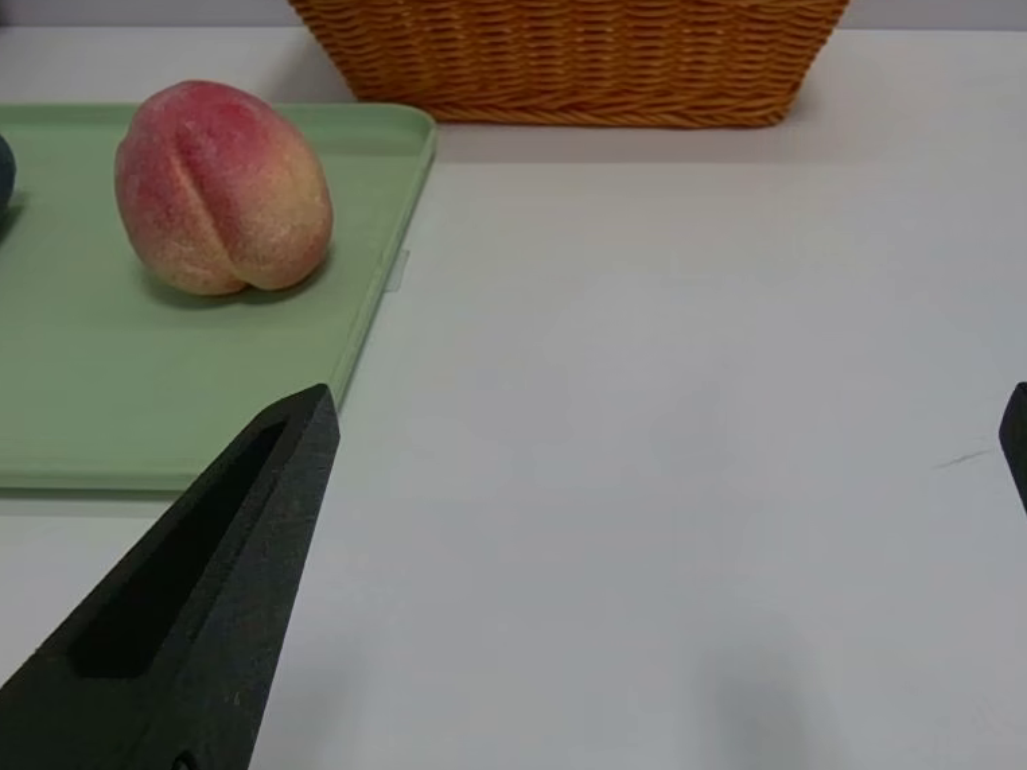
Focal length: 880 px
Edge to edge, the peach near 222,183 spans 0.07 m.
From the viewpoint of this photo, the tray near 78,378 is 0.30 m away.
